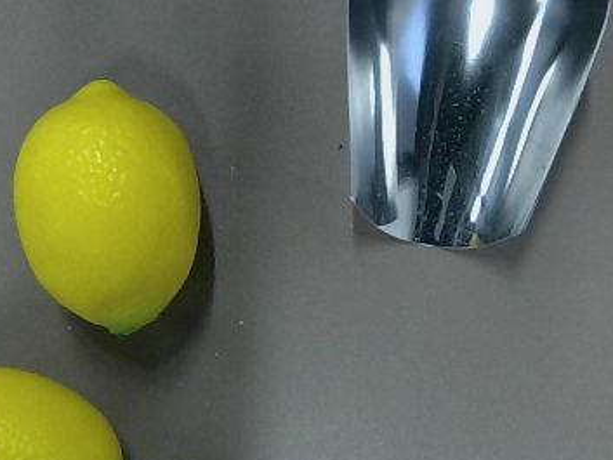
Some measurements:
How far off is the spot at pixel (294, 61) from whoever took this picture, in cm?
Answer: About 33.5 cm
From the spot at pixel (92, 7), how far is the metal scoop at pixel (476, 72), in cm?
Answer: About 16.4 cm
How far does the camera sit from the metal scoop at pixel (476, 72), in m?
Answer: About 0.299 m
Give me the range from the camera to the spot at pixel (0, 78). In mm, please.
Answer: About 346 mm
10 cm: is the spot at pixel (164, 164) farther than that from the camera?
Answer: Yes
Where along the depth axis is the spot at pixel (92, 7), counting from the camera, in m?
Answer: About 0.342 m
